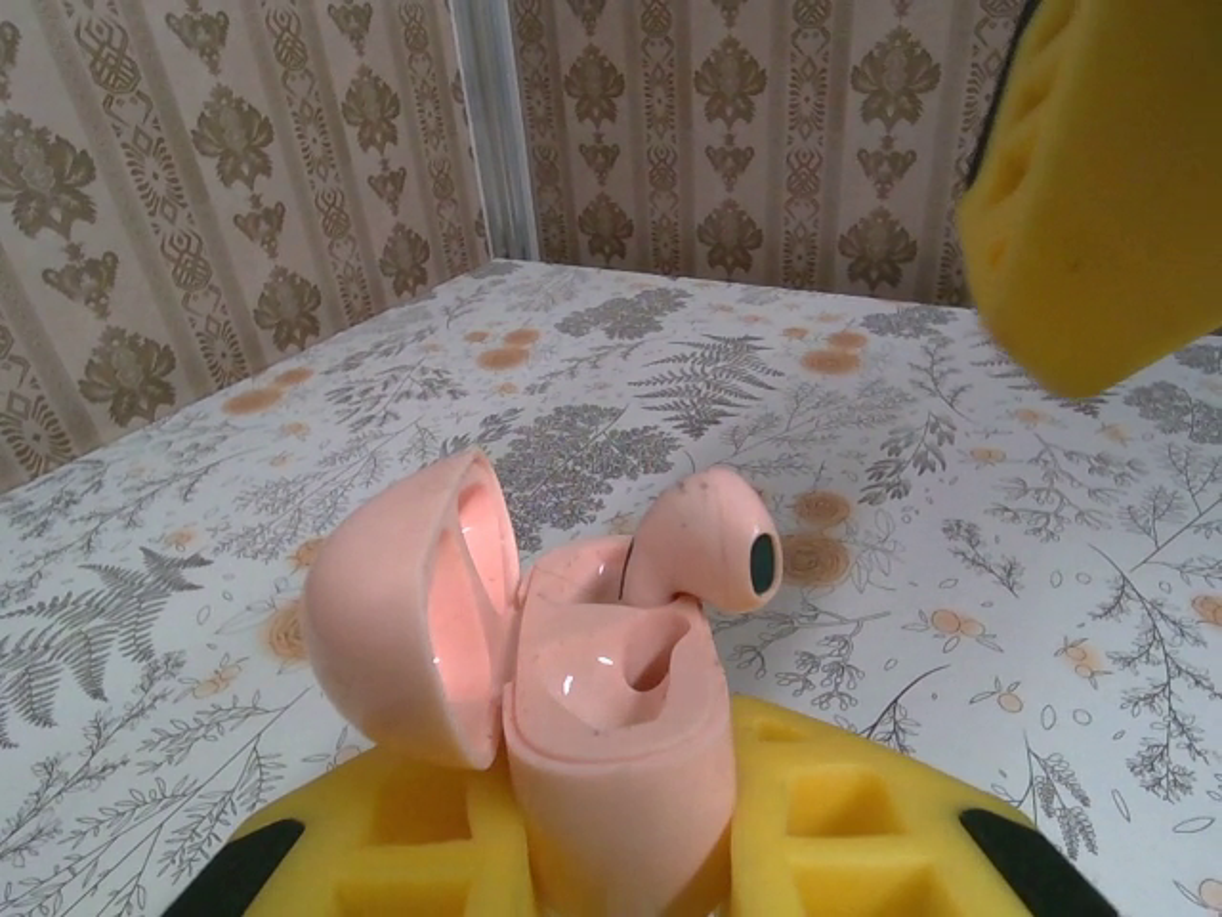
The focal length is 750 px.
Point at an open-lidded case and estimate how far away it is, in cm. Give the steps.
Pixel: (554, 669)
Edge pixels: (316, 667), (729, 696)
Span in pixels = sqrt((729 - 316)^2 + (696 - 667)^2) = 414 px
Physical span ≈ 3.6 cm
Distance = focal length * physical span / span in pixels = 750 * 3.6 / 414 = 6.5 cm
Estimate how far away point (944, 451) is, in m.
0.408
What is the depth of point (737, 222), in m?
0.710
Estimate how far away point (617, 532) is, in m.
0.368
